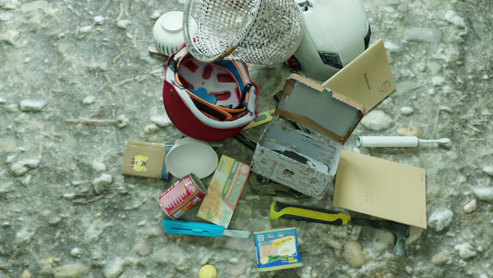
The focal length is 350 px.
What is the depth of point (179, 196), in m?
0.766
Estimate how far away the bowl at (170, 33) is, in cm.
86.4
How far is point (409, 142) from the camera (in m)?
0.841
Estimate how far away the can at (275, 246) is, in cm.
79.4
